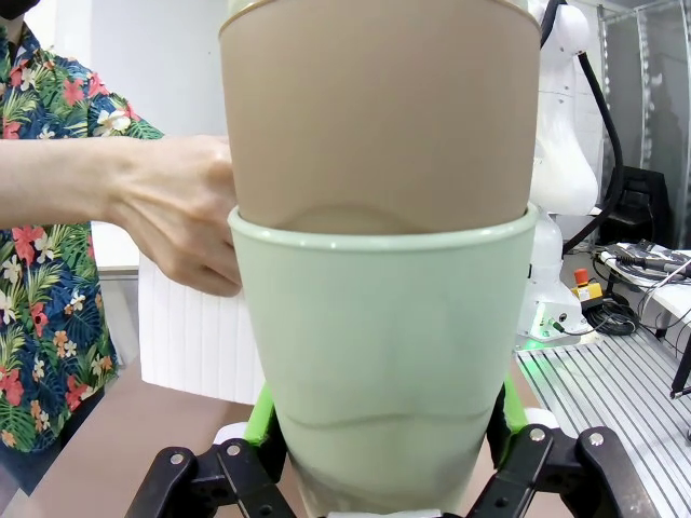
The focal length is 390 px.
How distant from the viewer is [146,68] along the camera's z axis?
6.425ft

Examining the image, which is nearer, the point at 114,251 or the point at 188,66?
the point at 114,251

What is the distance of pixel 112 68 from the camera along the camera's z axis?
1.626 meters

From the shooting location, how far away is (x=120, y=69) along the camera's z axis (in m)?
1.689

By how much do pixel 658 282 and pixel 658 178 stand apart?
209.6 centimetres

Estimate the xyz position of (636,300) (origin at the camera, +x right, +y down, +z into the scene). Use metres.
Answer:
(0.849, 0.101, 0.926)

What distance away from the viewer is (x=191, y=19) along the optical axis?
8.066ft

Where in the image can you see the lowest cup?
(378, 357)

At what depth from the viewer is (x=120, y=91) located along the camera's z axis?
1.733 m

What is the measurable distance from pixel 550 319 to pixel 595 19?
395.9 centimetres

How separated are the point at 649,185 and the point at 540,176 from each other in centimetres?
242.6

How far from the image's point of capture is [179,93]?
8.058ft

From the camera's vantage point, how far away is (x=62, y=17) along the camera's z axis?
1.298 meters

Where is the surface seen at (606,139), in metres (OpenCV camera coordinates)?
(2.644, -1.292, 3.239)

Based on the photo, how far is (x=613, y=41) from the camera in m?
2.782

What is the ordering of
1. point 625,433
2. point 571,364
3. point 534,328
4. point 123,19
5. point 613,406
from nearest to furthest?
point 625,433 < point 613,406 < point 571,364 < point 534,328 < point 123,19

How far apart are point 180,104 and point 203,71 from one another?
1.834 feet

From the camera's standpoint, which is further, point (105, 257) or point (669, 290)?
point (105, 257)
